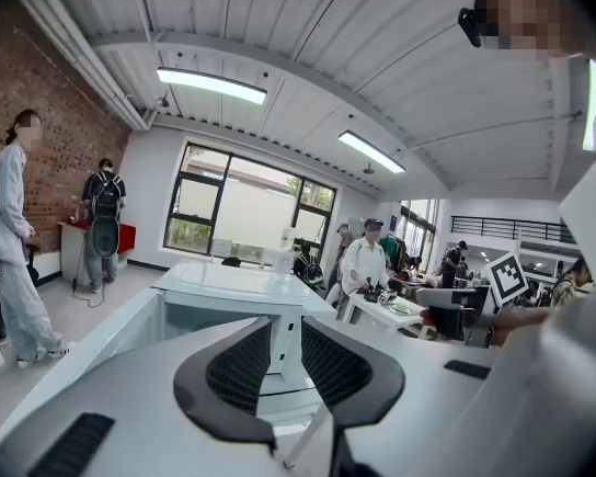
Can you measure the surface at 356,177 to the surface at 290,345?
Answer:
They're about 4.06 m apart.
Tell me which of the surface at 236,138 and the surface at 278,202 is more distant from the lens.
Answer:
The more distant is the surface at 278,202.
Camera distance of the surface at 356,177?
Answer:
The camera is 3.76 m from the surface at 356,177.
Looking from the camera, how much further away is the surface at 240,122 than the surface at 290,345?
Answer:
It's 2.00 m deeper.
Depth to the surface at 204,118, please.
Answer:
2.31 m, roughly.
how far away is the surface at 299,214 from the camera in this shot
Answer:
I'd estimate 3.78 m.
Determine the distance from the surface at 299,214 to the surface at 240,122.
Answer:
They're about 2.25 m apart.
